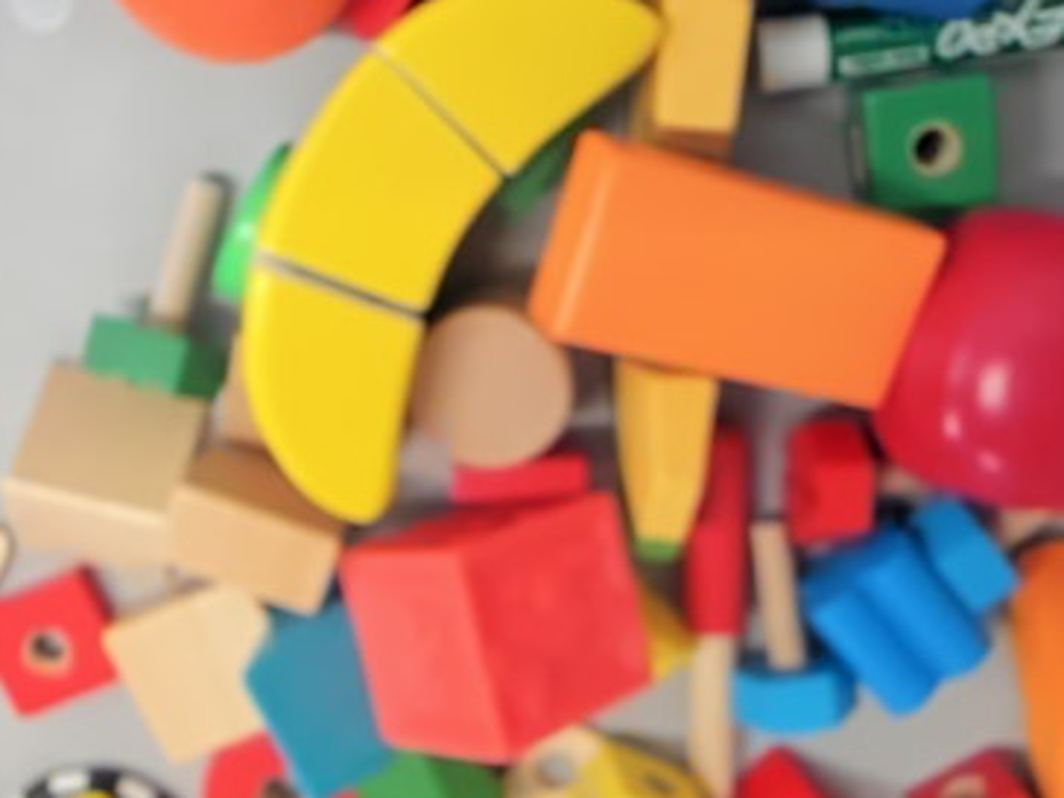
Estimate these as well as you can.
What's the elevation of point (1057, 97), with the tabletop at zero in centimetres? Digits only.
0.0

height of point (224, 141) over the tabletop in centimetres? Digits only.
0.0

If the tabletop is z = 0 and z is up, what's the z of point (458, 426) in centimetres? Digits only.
4.3

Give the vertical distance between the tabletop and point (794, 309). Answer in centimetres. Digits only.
6.4

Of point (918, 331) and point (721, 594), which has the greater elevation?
point (918, 331)

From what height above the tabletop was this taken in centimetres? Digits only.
40.0

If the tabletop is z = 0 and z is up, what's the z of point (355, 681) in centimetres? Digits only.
4.1

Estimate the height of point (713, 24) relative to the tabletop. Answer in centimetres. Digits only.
4.7

